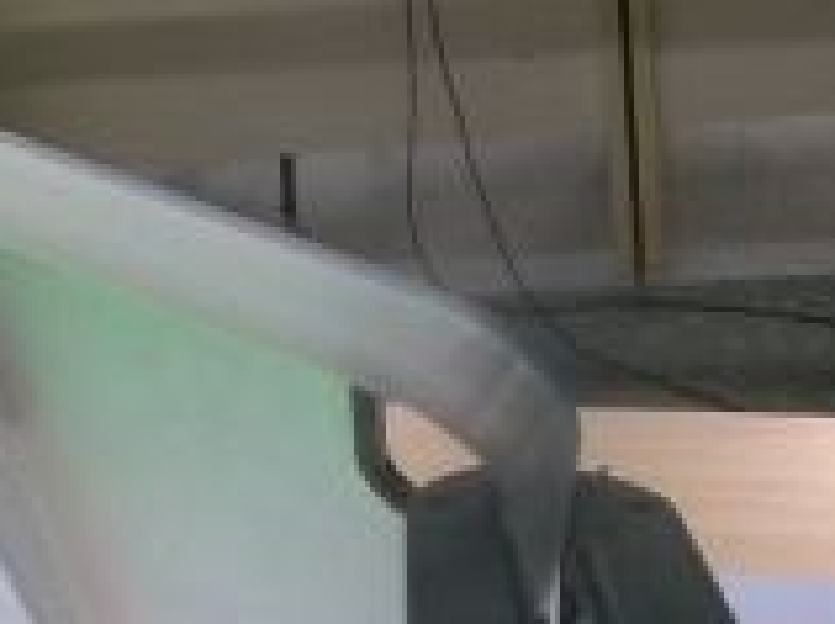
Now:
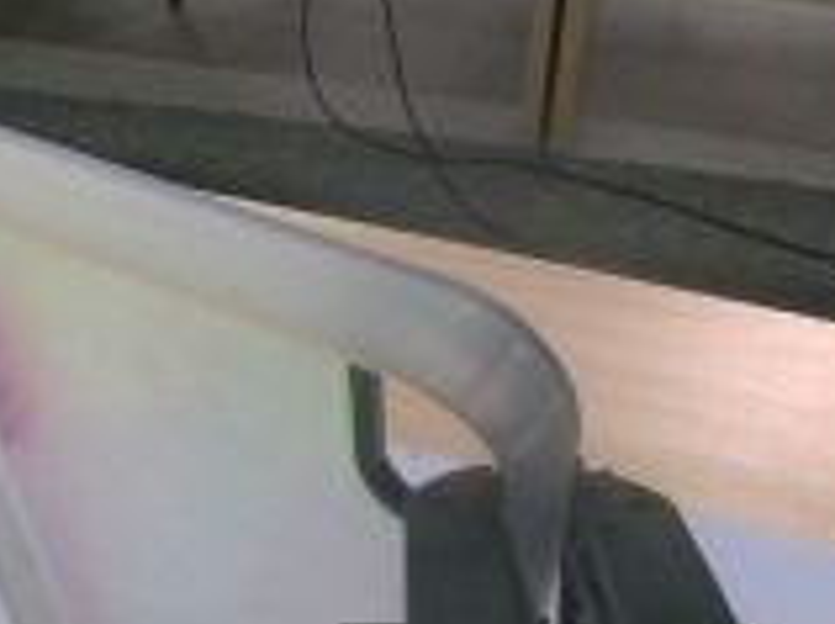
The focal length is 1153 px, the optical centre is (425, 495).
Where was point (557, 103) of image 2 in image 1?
[646, 241]
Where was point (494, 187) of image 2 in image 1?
[602, 326]
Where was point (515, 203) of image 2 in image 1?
[624, 337]
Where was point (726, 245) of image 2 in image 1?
[828, 339]
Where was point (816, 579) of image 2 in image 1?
out of view
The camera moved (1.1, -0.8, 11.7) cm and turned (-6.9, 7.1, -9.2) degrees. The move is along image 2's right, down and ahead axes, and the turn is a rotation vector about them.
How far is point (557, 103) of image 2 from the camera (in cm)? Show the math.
Match in image 1: (646, 241)
Lens distortion: small
Corrected for the turn = (646, 241) rotated by (6.9, -7.1, 9.2) degrees = (555, 126)
Disparity in y = 126 − 103 = 23 px
Pixels from centre = 126 − 495 = -369 px
Depth = (focal length × move down − pixels from centre × move ahead) / disparity = (1153 × (-0.8) − (-369) × 11.7) / 23 = (-922.4 − (-4317.3)) / 23 = 3394.9 / 23 = 147.6 cm
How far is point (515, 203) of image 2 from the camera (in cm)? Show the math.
Match in image 1: (624, 337)
Lens distortion: small
Corrected for the turn = (624, 337) rotated by (6.9, -7.1, 9.2) degrees = (516, 219)
Disparity in y = 219 − 203 = 16 px
Pixels from centre = 219 − 495 = -276 px
Depth = (focal length × move down − pixels from centre × move ahead) / disparity = (1153 × (-0.8) − (-276) × 11.7) / 16 = (-922.4 − (-3229.2)) / 16 = 2306.8 / 16 = 144.2 cm
